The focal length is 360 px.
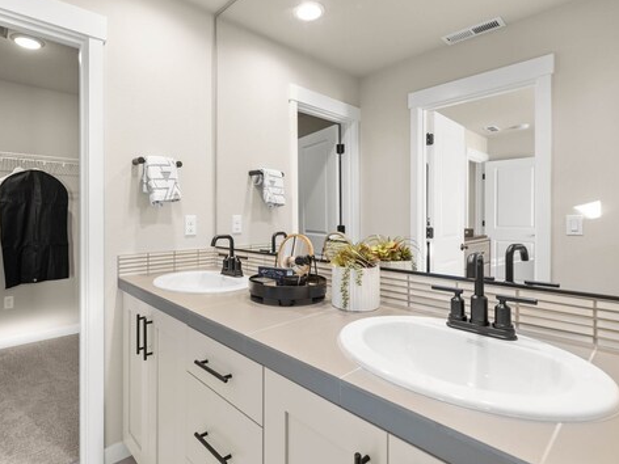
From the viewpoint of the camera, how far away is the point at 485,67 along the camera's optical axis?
1.09 metres

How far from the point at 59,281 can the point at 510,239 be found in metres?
3.88

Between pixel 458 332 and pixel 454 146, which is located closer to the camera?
pixel 458 332

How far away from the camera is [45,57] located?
2.55 m

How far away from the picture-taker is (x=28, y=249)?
3005mm

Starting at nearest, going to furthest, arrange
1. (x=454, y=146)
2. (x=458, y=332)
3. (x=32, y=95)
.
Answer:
(x=458, y=332)
(x=454, y=146)
(x=32, y=95)

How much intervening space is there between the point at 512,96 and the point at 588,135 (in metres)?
0.21

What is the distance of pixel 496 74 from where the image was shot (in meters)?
1.07

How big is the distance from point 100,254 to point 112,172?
0.41 m

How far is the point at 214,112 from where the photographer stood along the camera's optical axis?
2104 mm

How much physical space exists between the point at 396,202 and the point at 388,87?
1.36ft

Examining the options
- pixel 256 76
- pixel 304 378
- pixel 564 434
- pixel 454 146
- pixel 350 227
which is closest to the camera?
pixel 564 434

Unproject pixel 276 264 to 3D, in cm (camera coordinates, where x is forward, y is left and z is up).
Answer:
(171, 17, -15)

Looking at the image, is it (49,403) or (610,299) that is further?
(49,403)

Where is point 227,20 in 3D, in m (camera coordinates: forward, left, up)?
(2.00, 0.48, 1.23)

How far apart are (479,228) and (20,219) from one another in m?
3.63

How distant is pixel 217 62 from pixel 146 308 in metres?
1.50

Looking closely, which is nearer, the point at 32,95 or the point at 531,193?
the point at 531,193

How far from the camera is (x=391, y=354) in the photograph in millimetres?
1020

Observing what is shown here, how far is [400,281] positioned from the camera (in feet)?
4.22

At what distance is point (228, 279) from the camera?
1.77m

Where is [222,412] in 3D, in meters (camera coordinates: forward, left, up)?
(1.03, 0.26, -0.52)

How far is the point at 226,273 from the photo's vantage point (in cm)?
178
